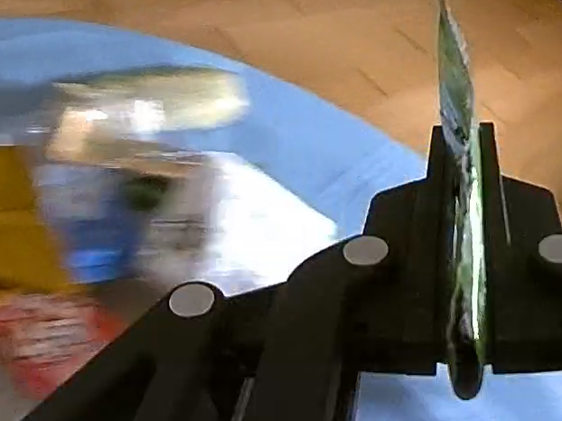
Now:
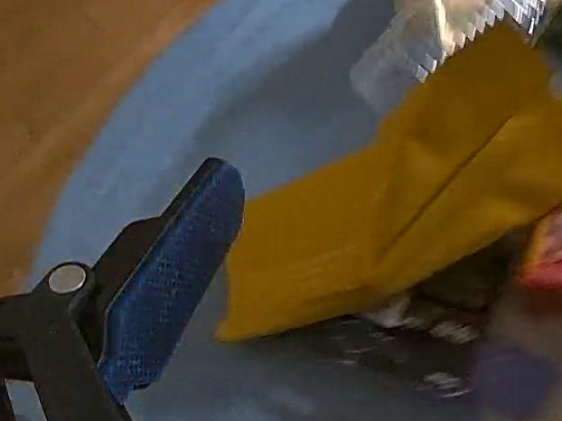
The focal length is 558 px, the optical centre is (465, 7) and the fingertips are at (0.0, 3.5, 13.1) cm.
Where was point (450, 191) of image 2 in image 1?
out of view
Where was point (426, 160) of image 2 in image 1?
out of view
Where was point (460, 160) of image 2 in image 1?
out of view
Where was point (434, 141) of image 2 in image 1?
out of view
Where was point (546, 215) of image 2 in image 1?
[18, 290]
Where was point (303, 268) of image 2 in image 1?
out of view
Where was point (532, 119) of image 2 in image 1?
[31, 222]
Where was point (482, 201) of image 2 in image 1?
out of view
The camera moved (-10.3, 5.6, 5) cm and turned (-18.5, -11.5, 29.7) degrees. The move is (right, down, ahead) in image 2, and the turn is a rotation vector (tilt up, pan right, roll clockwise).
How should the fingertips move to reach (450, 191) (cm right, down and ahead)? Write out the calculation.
In image 1: out of view, so can't triangulate
Depth by eye: about 14.6 cm
Right of the camera: about -0.4 cm
Down from the camera: about 5.0 cm
Offset = (right, down, depth) - fingertips = (-0.4, 5.0, 14.6) - (0.0, 3.5, 13.1) = (-0.4, 1.5, 1.5) cm
If I closed now, would that point be between the fingertips? no
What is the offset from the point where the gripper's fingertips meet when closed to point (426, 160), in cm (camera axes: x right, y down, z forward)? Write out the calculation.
In image 1: out of view, so can't triangulate
Depth by eye: about 15.1 cm
Right of the camera: about -1.1 cm
Down from the camera: about 4.3 cm
Offset = (right, down, depth) - fingertips = (-1.1, 4.3, 15.1) - (0.0, 3.5, 13.1) = (-1.1, 0.8, 2.0) cm
If I closed now, would that point be between the fingertips? no
